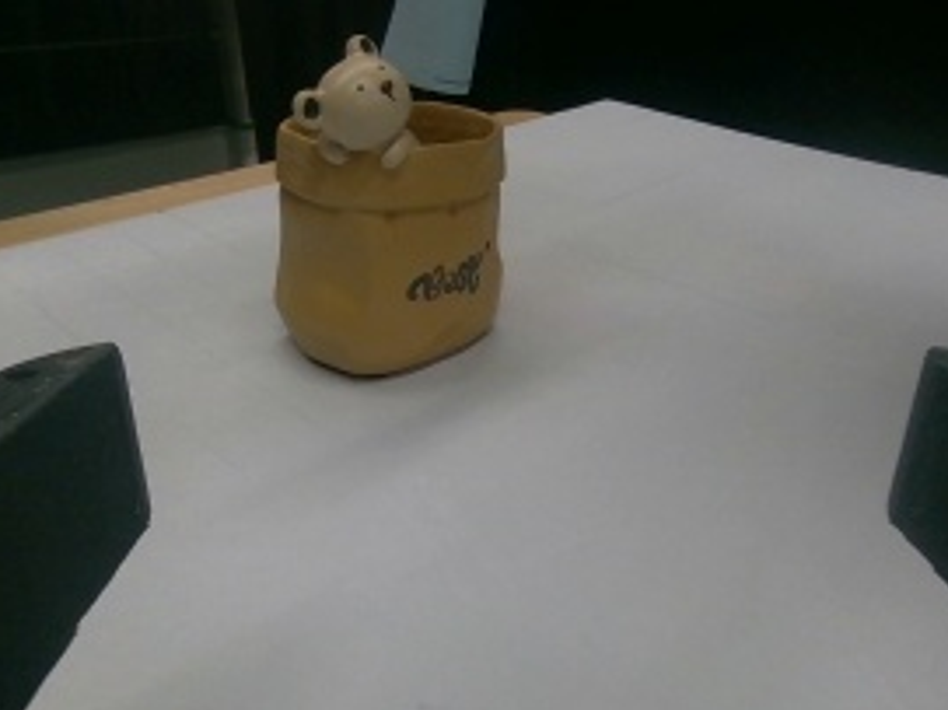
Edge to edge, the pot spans 2.9 inches.
